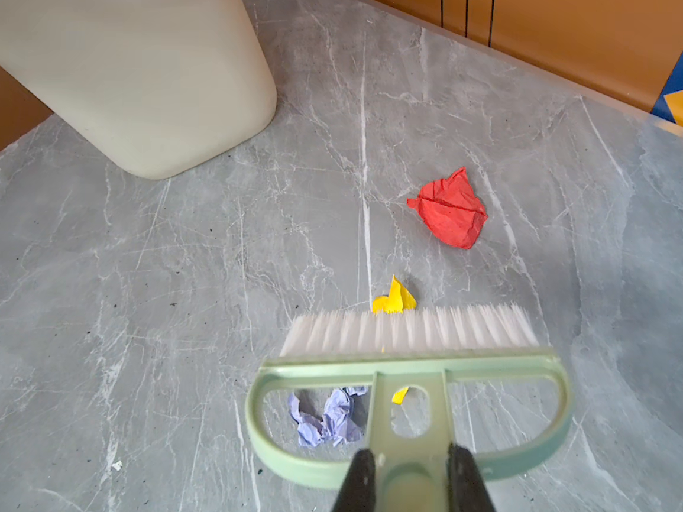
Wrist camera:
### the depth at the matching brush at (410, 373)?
0.116 metres

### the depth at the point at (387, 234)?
0.363 metres

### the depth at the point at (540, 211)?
0.334 metres

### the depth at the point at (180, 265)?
0.404 metres

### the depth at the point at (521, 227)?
0.332 metres

